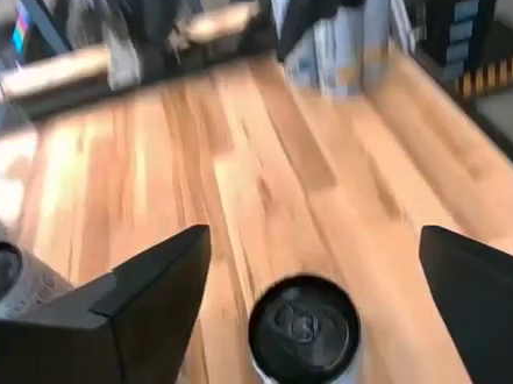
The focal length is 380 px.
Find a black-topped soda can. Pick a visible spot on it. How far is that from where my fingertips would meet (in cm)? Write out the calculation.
Where the fingertips would meet: pixel (321, 243), depth ≈ 11.0 cm
Black-topped soda can: pixel (303, 326), depth ≈ 17.6 cm
Forward = object depth - fingertip depth = 17.6 - 11.0 = 6.6 cm
Right of the fingertips ≈ -0.2 cm
Down from the fingertips ≈ 5.1 cm
Straight-line distance = sqrt(forward^2 + right^2 + down^2) = sqrt(6.6^2 + (-0.2)^2 + 5.1^2) = 8.3 cm
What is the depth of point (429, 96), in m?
0.499
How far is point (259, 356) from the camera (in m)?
0.170
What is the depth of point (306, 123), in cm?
50.1
